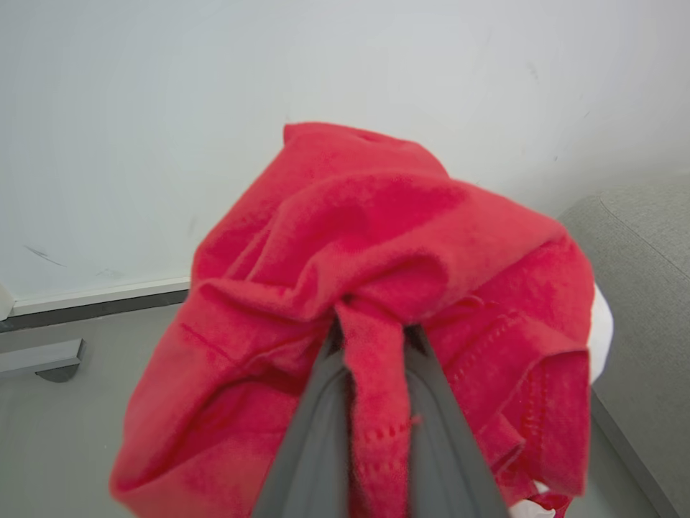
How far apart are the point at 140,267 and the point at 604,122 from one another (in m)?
1.01

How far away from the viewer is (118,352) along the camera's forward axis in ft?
2.33

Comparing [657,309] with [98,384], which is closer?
[657,309]

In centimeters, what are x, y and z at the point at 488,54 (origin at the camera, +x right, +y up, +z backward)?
(23.9, 34.2, -57.7)

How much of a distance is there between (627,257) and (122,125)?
75.7 centimetres

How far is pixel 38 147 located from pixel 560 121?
915 mm

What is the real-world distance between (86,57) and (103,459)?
59.9cm

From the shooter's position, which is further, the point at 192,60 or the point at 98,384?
the point at 98,384

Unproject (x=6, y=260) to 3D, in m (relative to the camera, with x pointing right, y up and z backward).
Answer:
(-0.613, -0.002, -0.646)

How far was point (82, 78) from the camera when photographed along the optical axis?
0.49 m

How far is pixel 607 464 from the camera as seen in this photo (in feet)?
1.73

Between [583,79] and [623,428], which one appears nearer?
[623,428]

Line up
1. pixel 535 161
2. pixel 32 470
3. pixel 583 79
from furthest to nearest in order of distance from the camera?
pixel 535 161
pixel 583 79
pixel 32 470

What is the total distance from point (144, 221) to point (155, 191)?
7.0 cm

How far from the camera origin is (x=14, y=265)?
65.6 centimetres

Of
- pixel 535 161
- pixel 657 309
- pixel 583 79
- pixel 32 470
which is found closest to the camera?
pixel 657 309

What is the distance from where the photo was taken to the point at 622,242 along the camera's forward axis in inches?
18.42

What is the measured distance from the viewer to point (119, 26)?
465 millimetres

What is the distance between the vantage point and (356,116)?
0.61 metres

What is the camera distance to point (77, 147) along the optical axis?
55.0 cm

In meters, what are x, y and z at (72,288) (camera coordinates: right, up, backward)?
(-0.544, -0.060, -0.718)

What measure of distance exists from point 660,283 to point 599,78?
0.45m

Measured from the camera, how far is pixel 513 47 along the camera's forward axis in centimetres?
57.8
